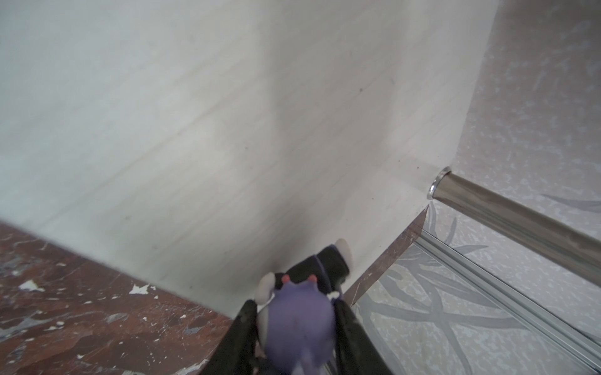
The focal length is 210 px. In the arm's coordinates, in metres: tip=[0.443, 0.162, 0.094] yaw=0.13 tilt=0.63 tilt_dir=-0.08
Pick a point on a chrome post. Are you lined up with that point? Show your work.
Chrome post: at (504, 211)
Where the gripper would land, going straight down: (269, 279)
Offset right in the picture ≈ 0.167 m
Offset up in the picture ≈ -0.004 m
Picture right, in the arm's axes = (cos(yaw), sin(yaw)) = (cos(0.13), sin(0.13)) = (0.992, 0.130)
Picture up, in the arm's axes = (-sin(yaw), cos(yaw)) = (-0.130, 0.992)
Move = offset right × picture right + offset up × picture up = 0.167 × (0.992, 0.130) + (-0.004) × (-0.130, 0.992) = (0.166, 0.018) m
Target = tip + move = (0.443, 0.162) + (0.166, 0.018) = (0.609, 0.180) m
Length of the move = √(0.166² + 0.018²) = 0.167 m
Lined up (within 0.02 m)? 0.167 ≥ 0.02, so no
